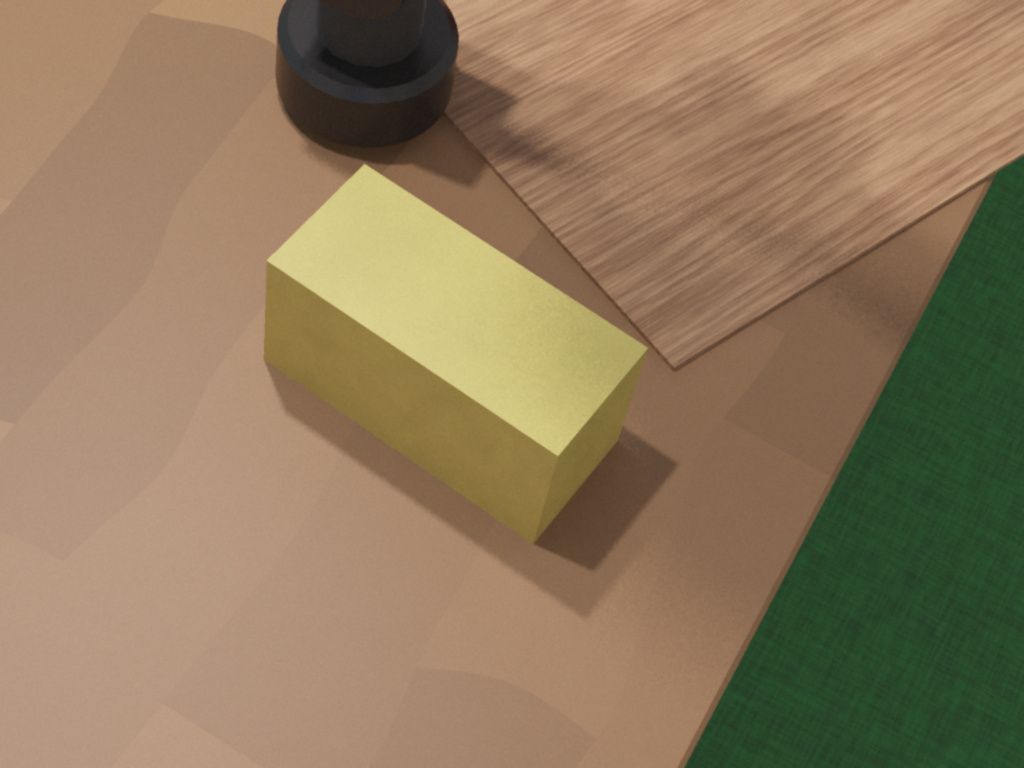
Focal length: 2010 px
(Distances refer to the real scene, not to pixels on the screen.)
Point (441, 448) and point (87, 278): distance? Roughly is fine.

155 mm.

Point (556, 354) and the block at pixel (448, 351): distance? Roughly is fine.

37 mm.

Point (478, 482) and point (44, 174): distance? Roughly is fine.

215 mm.

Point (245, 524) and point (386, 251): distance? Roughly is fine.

108 mm.

